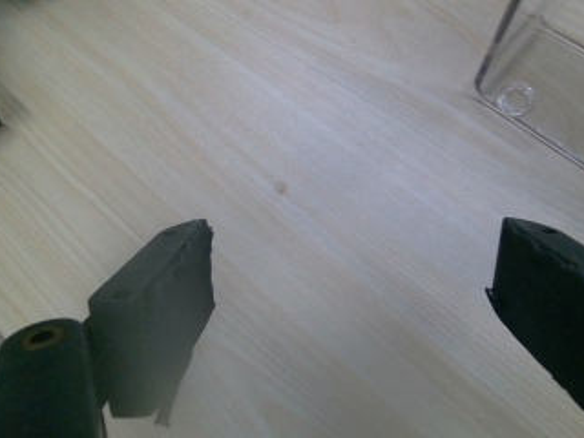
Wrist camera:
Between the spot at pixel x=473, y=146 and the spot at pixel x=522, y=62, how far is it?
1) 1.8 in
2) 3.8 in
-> 1) 1.8 in
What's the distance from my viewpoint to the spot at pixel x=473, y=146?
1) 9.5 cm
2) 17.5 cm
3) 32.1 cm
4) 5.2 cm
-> 2) 17.5 cm
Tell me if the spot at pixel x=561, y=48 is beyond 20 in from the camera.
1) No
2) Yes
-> 1) No
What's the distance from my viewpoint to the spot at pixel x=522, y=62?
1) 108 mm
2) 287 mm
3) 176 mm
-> 3) 176 mm
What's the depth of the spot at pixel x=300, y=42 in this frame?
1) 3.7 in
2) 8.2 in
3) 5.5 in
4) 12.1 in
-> 2) 8.2 in
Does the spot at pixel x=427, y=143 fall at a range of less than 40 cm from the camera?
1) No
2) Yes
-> 2) Yes
